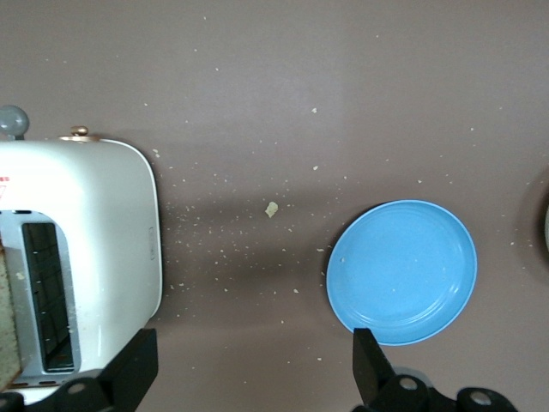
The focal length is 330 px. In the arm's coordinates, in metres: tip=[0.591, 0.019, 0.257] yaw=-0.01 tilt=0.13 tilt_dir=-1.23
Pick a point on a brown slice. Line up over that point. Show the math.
Brown slice: at (7, 322)
Going straight down, the gripper lands at: (260, 215)
Offset right in the picture ≈ -0.200 m
Offset up in the picture ≈ -0.042 m
Picture right, in the arm's axes = (cos(yaw), sin(yaw)) = (cos(-0.01), sin(-0.01)) = (1.000, -0.010)
Picture up, in the arm's axes = (-sin(yaw), cos(yaw)) = (0.010, 1.000)
Move = offset right * picture right + offset up * picture up = -0.200 * (1.000, -0.010) + (-0.042) * (0.010, 1.000) = (-0.200, -0.040) m
Target = tip + move = (0.591, 0.019) + (-0.200, -0.040) = (0.391, -0.021) m
Length of the move = sqrt((-0.200)^2 + (-0.040)^2) = 0.204 m
Lined up before the move (within 0.02 m)? 0.204 >= 0.02, so no
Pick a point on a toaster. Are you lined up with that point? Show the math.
Toaster: at (94, 249)
Going straight down, the gripper lands at: (260, 215)
Offset right in the picture ≈ -0.129 m
Offset up in the picture ≈ 0.013 m (measured parallel to the ground, though from here the point appears below the landing spot)
Picture right, in the arm's axes = (cos(yaw), sin(yaw)) = (cos(-0.01), sin(-0.01)) = (1.000, -0.010)
Picture up, in the arm's axes = (-sin(yaw), cos(yaw)) = (0.010, 1.000)
Move = offset right * picture right + offset up * picture up = -0.129 * (1.000, -0.010) + 0.013 * (0.010, 1.000) = (-0.129, 0.014) m
Target = tip + move = (0.591, 0.019) + (-0.129, 0.014) = (0.462, 0.033) m
Length of the move = sqrt((-0.129)^2 + 0.014^2) = 0.130 m
Lined up (within 0.02 m)? 0.130 >= 0.02, so no
